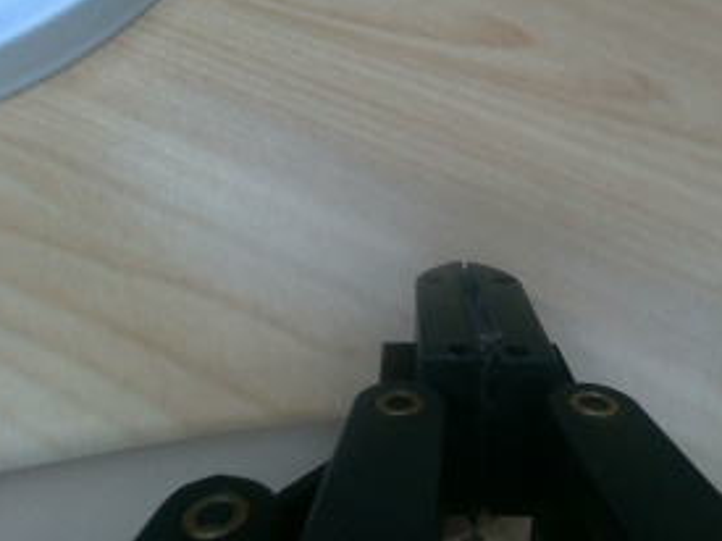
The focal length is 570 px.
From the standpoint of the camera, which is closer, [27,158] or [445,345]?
[445,345]

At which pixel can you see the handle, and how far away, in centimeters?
(48, 513), 8.4 centimeters

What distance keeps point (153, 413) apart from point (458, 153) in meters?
0.086

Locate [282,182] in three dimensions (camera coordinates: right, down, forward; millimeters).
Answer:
(-17, -20, 131)

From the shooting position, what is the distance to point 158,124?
139 mm

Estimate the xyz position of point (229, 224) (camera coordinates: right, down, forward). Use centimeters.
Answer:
(-2.8, -1.0, 12.7)

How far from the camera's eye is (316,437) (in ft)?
0.296

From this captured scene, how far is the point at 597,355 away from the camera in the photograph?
0.373 feet

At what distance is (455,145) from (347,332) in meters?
0.052

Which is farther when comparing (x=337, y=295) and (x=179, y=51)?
(x=179, y=51)

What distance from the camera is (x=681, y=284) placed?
0.391ft

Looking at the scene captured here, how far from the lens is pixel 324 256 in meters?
0.124

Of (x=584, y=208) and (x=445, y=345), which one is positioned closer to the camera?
(x=445, y=345)

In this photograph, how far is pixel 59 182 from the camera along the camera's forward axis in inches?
5.23

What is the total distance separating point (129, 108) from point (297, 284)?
0.061 metres

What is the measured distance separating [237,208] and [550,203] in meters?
0.070

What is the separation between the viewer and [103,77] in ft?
0.474

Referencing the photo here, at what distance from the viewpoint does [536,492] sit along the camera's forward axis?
76mm
